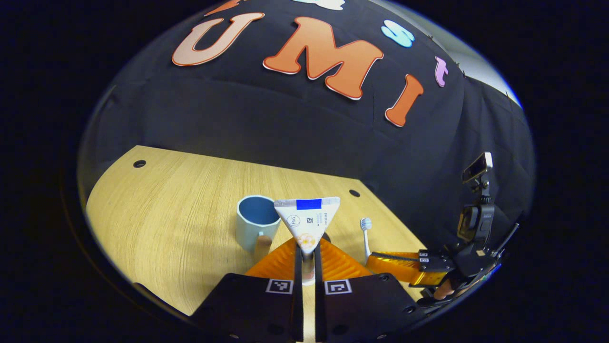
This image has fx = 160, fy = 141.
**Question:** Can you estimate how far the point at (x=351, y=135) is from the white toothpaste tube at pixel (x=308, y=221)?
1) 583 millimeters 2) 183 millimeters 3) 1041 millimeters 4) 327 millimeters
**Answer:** 1) 583 millimeters

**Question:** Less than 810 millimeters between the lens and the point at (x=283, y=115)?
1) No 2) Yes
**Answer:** 2) Yes

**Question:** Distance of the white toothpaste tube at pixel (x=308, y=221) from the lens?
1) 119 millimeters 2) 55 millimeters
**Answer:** 1) 119 millimeters

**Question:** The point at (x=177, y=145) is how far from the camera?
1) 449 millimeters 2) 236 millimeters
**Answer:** 1) 449 millimeters

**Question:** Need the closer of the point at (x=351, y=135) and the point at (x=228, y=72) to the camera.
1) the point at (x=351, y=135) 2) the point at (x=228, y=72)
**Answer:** 2) the point at (x=228, y=72)

